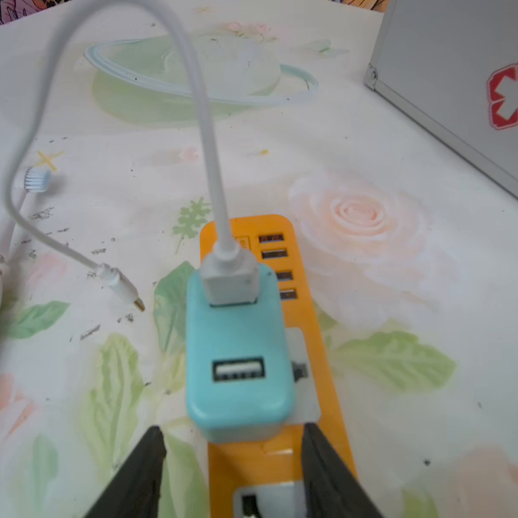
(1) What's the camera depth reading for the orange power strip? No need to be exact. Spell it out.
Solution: nine centimetres
